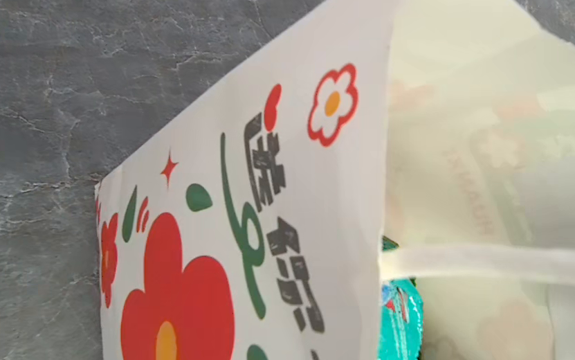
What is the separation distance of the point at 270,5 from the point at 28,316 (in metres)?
0.294

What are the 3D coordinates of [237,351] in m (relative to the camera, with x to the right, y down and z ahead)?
(-0.014, 0.049, 0.146)

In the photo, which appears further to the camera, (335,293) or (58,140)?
(58,140)

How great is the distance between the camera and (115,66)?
36.1 cm

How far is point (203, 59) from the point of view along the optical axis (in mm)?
390

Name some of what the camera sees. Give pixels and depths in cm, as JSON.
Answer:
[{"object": "teal bag", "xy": [398, 349], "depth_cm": 21.0}]

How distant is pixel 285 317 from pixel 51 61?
294mm

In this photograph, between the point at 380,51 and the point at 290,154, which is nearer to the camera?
the point at 380,51

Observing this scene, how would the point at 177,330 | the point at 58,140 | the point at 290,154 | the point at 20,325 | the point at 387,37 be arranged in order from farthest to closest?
the point at 58,140, the point at 20,325, the point at 177,330, the point at 290,154, the point at 387,37

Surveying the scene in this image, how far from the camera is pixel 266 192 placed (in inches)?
5.23

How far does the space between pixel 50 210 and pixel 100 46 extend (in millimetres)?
117

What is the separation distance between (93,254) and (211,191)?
18.9cm

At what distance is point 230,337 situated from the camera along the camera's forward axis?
15.1 centimetres

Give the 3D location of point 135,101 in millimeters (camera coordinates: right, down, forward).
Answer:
(-108, -53, 360)

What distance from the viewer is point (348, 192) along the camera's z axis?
0.099 metres

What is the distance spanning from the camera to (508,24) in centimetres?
13.1

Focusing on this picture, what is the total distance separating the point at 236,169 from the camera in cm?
15.1

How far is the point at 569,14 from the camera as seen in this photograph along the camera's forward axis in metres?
0.648
